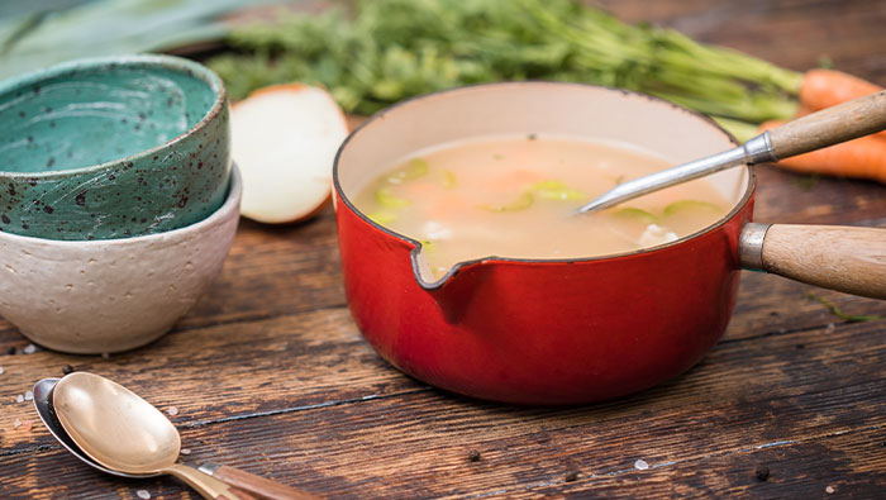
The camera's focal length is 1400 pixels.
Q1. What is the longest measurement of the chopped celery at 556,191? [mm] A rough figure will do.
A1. The real-world length of the chopped celery at 556,191 comes to approximately 25 mm.

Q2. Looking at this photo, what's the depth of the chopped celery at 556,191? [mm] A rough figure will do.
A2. The camera is separated from the chopped celery at 556,191 by 611 mm.

